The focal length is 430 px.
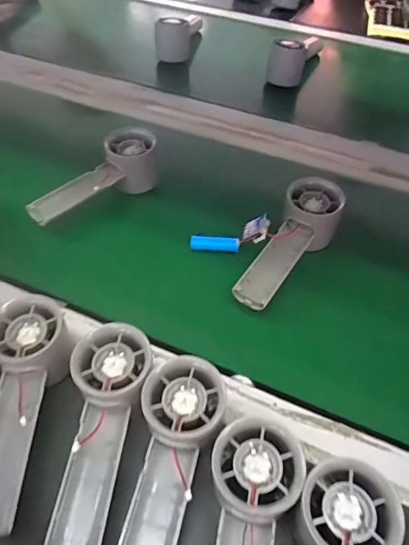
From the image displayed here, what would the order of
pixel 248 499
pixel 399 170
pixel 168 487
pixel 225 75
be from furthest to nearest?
pixel 225 75 > pixel 399 170 > pixel 168 487 > pixel 248 499

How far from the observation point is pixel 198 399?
0.999 ft

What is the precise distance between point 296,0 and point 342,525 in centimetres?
91.5

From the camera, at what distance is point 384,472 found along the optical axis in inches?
12.55

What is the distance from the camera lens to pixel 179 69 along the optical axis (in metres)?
0.73

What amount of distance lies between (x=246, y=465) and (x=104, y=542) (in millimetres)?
99

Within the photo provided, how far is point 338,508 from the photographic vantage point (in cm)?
26.2

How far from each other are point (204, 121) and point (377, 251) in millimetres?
286

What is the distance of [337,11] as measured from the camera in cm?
103.5

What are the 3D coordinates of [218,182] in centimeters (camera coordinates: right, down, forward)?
(1.8, -11.8, 56.5)

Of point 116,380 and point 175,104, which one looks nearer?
point 116,380

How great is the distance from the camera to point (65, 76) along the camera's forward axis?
0.68 metres

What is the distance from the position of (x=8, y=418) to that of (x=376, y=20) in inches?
36.47

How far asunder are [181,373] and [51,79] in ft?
1.81

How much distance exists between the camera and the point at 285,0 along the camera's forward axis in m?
0.85

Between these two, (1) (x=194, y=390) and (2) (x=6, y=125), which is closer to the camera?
(1) (x=194, y=390)

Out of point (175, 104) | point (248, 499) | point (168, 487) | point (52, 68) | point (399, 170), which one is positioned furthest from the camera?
point (52, 68)

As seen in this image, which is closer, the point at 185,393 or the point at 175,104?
the point at 185,393

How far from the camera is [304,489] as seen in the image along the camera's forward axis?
0.26 m

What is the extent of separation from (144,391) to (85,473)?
0.07 m

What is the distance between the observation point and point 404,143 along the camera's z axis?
2.741 ft

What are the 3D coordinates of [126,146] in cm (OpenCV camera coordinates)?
(-8.9, -14.3, 48.9)

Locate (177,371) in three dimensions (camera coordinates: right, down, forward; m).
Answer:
(-0.020, 0.072, 0.312)
